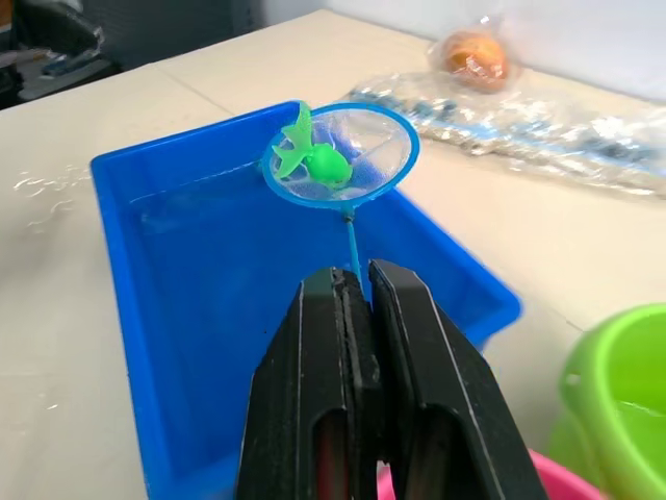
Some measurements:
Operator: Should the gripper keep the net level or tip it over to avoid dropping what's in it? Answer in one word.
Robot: Level
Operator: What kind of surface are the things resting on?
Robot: A light beige tabletop
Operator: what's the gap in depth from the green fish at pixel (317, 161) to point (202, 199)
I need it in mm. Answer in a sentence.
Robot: The depth gap between the green fish at pixel (317, 161) and the farther point (202, 199) is 200 millimetres.
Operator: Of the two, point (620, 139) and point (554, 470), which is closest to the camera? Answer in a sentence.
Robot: Depth-wise, of point (620, 139) and point (554, 470), the nearer is point (554, 470).
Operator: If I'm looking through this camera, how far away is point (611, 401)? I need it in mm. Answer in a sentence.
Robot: Point (611, 401) has a depth from the camera of 159 millimetres.
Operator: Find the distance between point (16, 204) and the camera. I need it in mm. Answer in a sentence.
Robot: The distance between the lens and point (16, 204) is 417 millimetres.
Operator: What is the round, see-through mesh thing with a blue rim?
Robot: It is a small scoop net.
